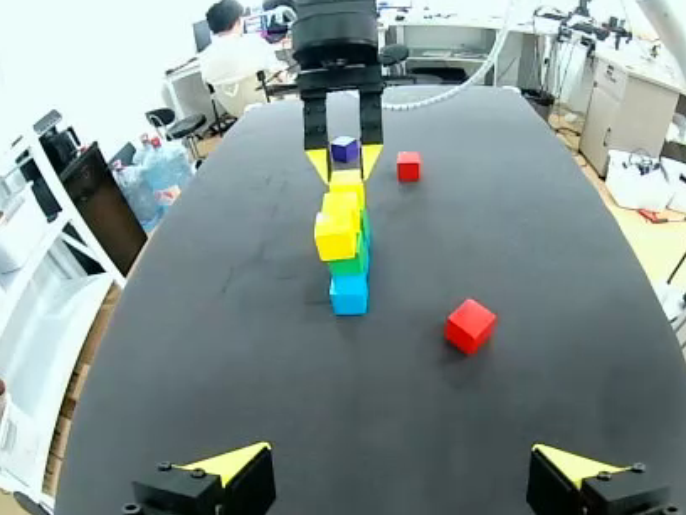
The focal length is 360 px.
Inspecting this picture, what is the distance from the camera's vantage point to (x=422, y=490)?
208mm

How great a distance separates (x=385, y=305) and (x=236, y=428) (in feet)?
0.593

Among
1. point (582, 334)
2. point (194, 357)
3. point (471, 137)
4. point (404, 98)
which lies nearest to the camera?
point (582, 334)

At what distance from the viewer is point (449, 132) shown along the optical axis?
0.595 metres

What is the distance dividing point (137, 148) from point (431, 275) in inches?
98.14

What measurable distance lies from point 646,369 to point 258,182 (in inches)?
22.74

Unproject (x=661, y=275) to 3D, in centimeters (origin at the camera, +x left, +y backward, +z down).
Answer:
(-147.9, -117.1, 0.5)

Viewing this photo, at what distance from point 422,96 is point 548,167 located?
370mm

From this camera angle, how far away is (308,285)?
37.5 centimetres

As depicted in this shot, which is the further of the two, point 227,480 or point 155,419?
point 155,419

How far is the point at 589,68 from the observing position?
1.732 meters

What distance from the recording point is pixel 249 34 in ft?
6.123

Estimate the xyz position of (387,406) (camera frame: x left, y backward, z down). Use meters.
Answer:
(-0.034, -0.263, 0.118)

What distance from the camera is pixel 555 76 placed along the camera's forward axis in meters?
2.139

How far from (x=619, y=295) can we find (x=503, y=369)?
0.567 feet

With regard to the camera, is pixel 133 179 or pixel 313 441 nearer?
pixel 313 441

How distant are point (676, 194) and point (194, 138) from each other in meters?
3.271

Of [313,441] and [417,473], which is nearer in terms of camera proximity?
[417,473]

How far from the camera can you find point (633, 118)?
140.4cm

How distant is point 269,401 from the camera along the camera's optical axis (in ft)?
0.935

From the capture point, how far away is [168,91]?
2580 mm

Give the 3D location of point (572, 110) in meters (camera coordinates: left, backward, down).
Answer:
(-1.725, -2.220, -1.274)

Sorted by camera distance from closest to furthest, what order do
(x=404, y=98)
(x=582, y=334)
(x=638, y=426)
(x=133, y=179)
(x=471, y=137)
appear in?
(x=638, y=426) → (x=582, y=334) → (x=471, y=137) → (x=404, y=98) → (x=133, y=179)
